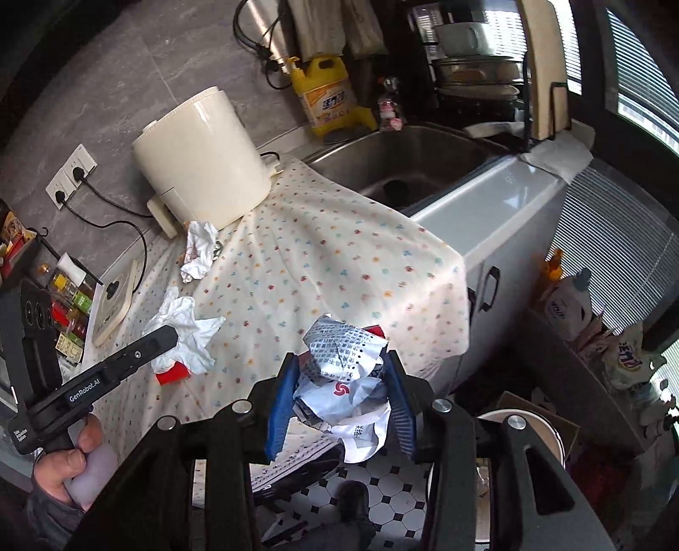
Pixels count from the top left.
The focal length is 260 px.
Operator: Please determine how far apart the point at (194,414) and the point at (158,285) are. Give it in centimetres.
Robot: 32.4
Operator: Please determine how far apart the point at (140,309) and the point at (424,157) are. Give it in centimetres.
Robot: 71.7
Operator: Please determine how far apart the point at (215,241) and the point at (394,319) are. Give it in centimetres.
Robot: 33.7
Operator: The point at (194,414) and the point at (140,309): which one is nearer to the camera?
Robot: point at (194,414)
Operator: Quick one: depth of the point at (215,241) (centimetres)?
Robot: 41.7
